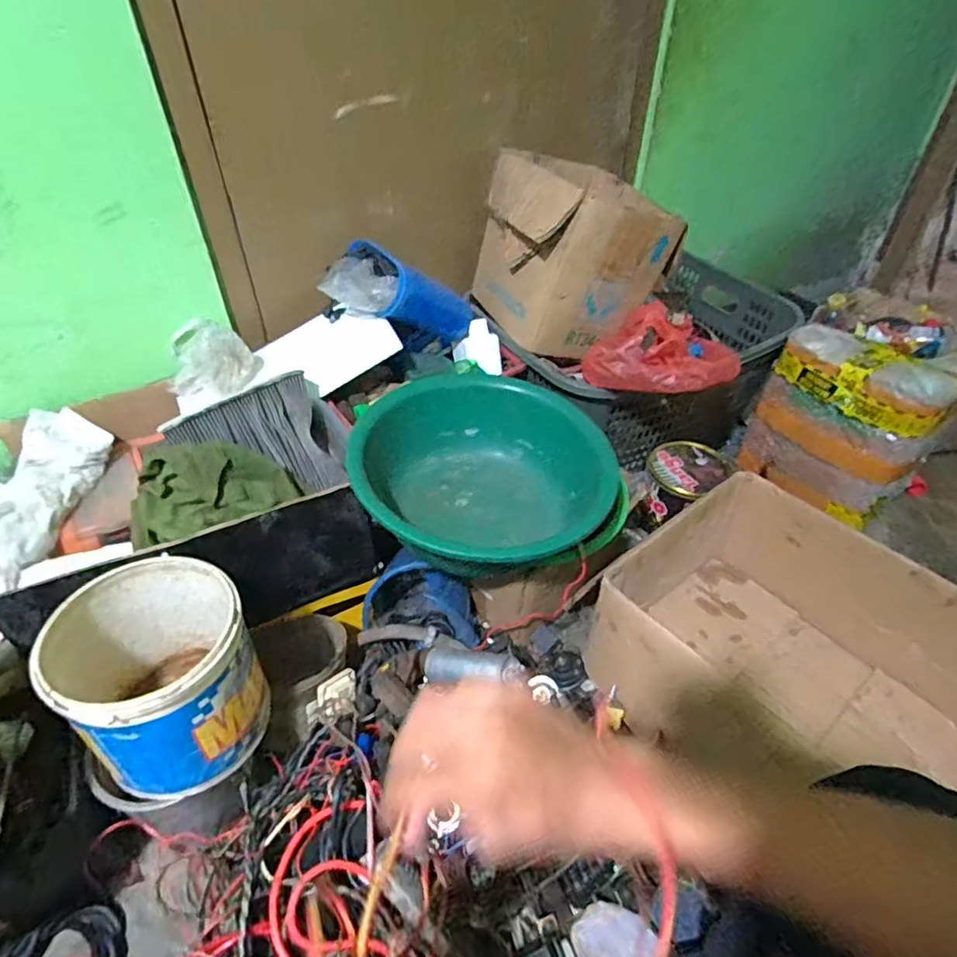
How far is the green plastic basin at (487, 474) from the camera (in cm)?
83.0
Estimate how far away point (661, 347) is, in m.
0.861
